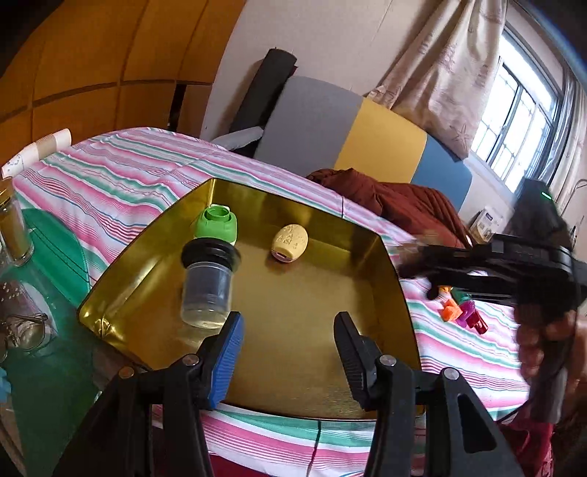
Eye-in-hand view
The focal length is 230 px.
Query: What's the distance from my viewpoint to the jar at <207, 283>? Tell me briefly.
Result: 17.3 centimeters from the camera.
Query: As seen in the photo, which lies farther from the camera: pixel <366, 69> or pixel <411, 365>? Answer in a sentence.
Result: Pixel <366, 69> is further away.
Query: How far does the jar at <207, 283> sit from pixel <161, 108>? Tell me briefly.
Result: Roughly 109.7 centimeters in a straight line.
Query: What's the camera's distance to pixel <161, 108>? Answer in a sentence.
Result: Pixel <161, 108> sits about 78.2 centimeters away.
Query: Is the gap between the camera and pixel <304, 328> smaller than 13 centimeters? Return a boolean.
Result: False
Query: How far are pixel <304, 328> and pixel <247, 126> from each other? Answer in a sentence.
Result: It comes to 113.8 centimeters.
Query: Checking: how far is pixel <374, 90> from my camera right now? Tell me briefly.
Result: Roughly 94.7 centimeters from the viewpoint.
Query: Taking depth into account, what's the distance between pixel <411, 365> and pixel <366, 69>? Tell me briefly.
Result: 140.5 centimeters
